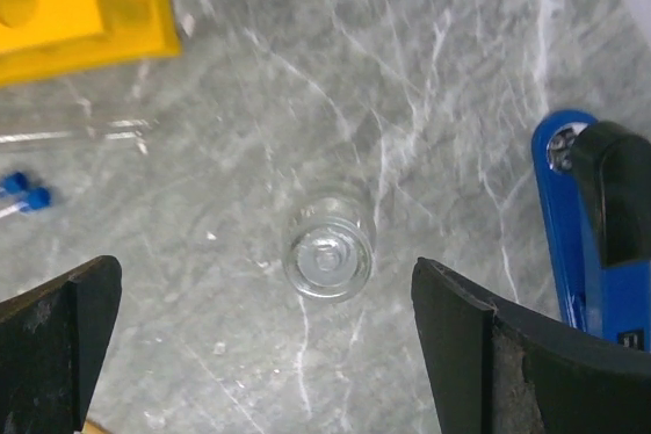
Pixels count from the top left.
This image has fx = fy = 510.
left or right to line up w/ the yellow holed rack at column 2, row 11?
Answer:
Looks like left.
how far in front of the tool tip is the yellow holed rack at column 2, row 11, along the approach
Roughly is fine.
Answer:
11 centimetres forward.
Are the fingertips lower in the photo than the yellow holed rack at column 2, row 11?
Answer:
Yes.
